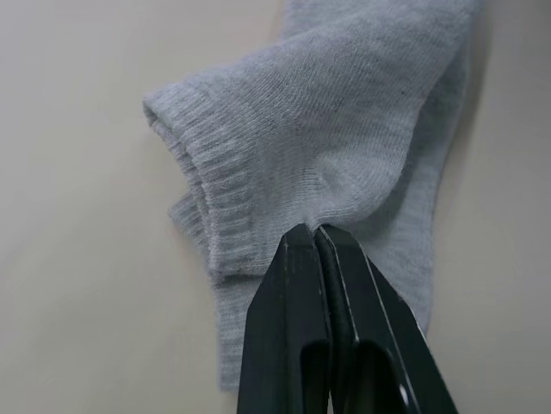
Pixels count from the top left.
between pixel (214, 114) and pixel (275, 19) which is further from camera Pixel (275, 19)
How far do you reckon pixel (280, 254) is from pixel (417, 58)? 0.083 meters
At what distance from the camera does pixel (370, 172) appear? 0.103 meters
From where the camera is, is pixel (280, 254) the more distant one compared to pixel (417, 58)? Answer yes or no. No
Guess how far pixel (457, 120) is from the lens. 0.119 meters
So how far away from us is pixel (379, 251) in this picture? 0.104 meters
How far is pixel (379, 251) away from pixel (214, 114)? 0.064 meters
